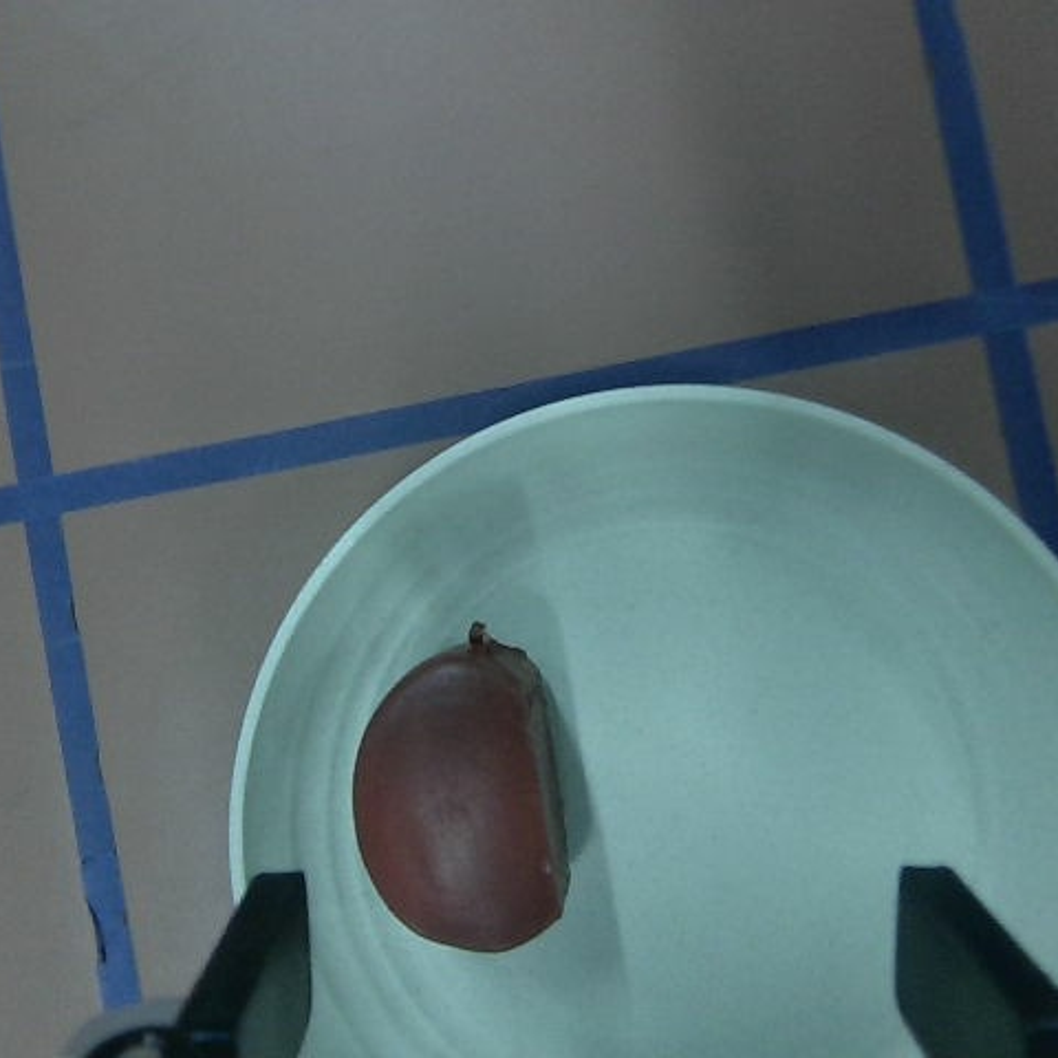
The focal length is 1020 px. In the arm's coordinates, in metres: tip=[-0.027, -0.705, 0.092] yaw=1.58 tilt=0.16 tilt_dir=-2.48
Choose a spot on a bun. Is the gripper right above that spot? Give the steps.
Bun: at (461, 796)
Where the gripper would land: (604, 781)
Gap right in the picture ≈ -0.028 m
Gap up in the picture ≈ 0.005 m
Picture right, in the arm's axes = (cos(yaw), sin(yaw)) = (cos(1.58), sin(1.58)) = (-0.009, 1.000)
Picture up, in the arm's axes = (-sin(yaw), cos(yaw)) = (-1.000, -0.009)
Move = gap right * picture right + gap up * picture up = -0.028 * (-0.009, 1.000) + 0.005 * (-1.000, -0.009) = (-0.005, -0.028) m
New position = tip + move = (-0.027, -0.705) + (-0.005, -0.028) = (-0.032, -0.733) m
Length of the move = sqrt((-0.005)^2 + (-0.028)^2) = 0.028 m
Lined up (within 0.02 m)? 0.028 >= 0.02, so no
